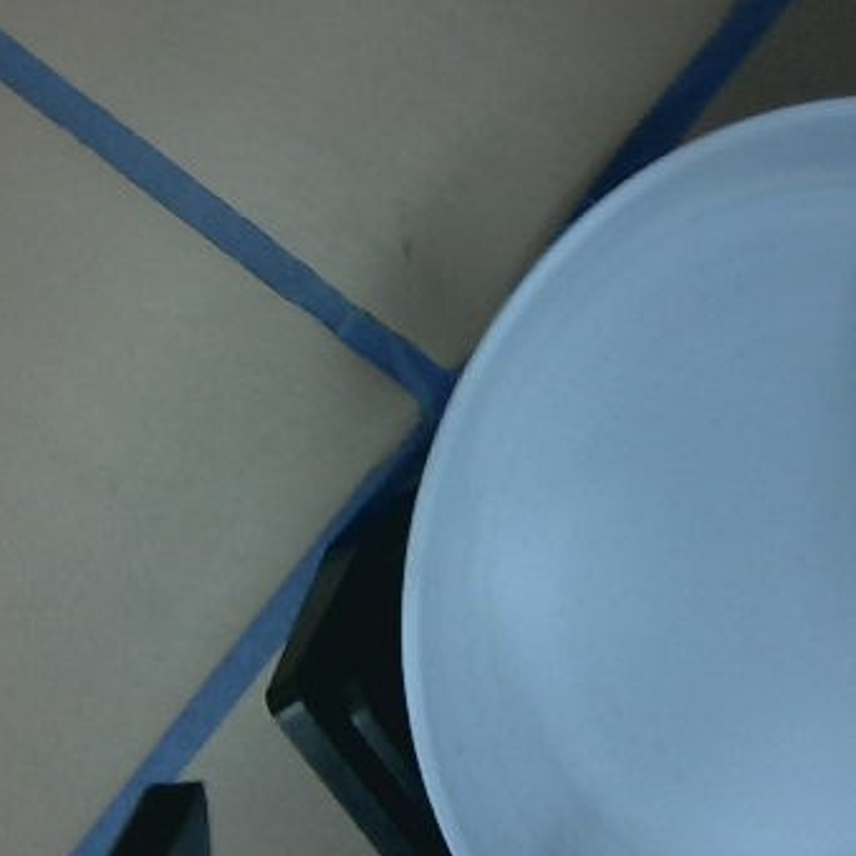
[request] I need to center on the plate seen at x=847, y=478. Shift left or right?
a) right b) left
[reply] a
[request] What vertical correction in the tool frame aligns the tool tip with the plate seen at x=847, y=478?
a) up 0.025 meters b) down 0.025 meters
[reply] a
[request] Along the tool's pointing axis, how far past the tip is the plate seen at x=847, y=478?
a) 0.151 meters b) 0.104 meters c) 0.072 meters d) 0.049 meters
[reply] b
